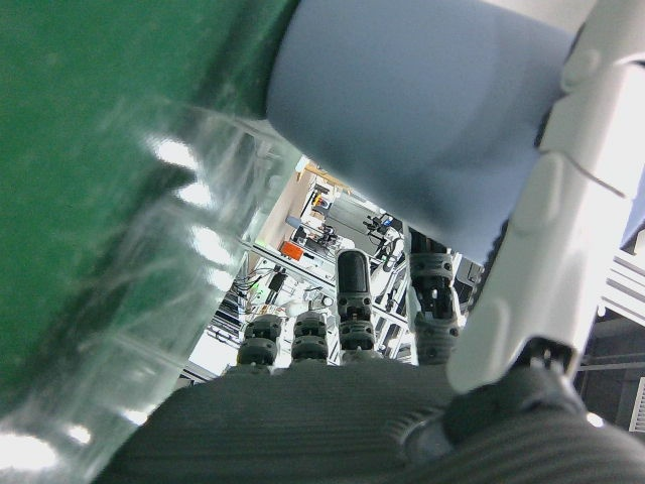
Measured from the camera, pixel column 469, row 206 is 117 mm away.
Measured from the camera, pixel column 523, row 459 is 63 mm away.
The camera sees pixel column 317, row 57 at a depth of 118 mm.
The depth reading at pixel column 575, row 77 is 76 mm.
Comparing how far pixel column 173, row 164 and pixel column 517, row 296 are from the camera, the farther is pixel column 173, row 164.
